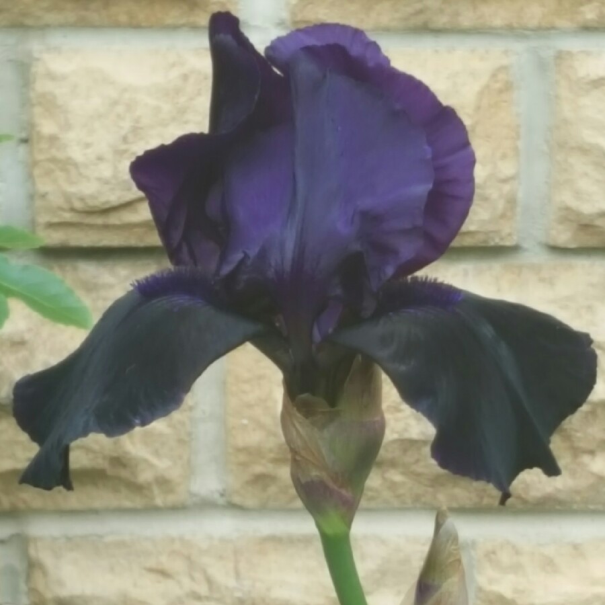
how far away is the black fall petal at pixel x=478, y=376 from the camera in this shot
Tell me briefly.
Depth: 41.4 centimeters.

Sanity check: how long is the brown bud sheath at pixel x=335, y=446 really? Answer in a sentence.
I make the brown bud sheath at pixel x=335, y=446 about 4.8 centimeters.

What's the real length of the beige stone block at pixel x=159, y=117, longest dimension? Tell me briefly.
close to 19.1 centimeters

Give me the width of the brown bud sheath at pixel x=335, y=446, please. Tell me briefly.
Approximately 2.6 centimeters.

